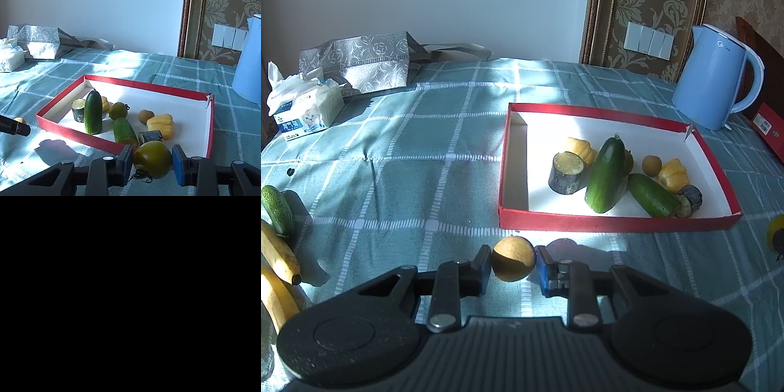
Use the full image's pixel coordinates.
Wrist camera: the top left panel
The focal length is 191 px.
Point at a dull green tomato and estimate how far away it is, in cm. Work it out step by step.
Location: (153, 158)
Edges: (144, 144), (161, 178)
Span in pixels = sqrt((161 - 144)**2 + (178 - 144)**2) = 38 px
True span ~ 2.9 cm
Depth = focal length * true span / span in pixels = 191 * 2.9 / 38 = 14.6 cm
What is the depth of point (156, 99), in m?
0.430
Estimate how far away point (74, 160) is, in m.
0.279
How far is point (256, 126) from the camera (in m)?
0.381
